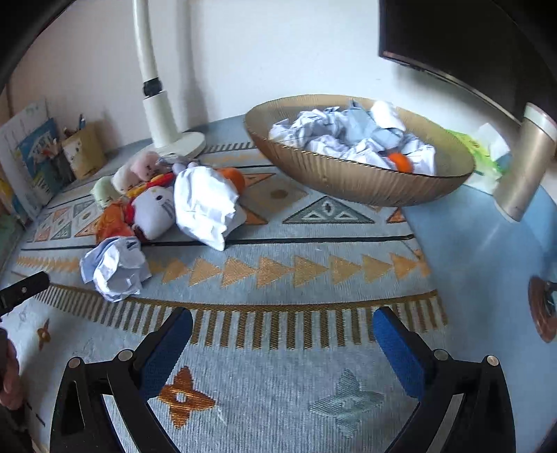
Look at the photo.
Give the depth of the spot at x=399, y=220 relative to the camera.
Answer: The camera is 7 in from the spot at x=399, y=220.
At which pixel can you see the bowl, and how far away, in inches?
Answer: x=366, y=181, 5 in
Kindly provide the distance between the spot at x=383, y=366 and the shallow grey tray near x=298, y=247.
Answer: I don't see a shallow grey tray.
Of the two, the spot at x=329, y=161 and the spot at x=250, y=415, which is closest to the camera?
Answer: Pretty sure it's the spot at x=250, y=415.
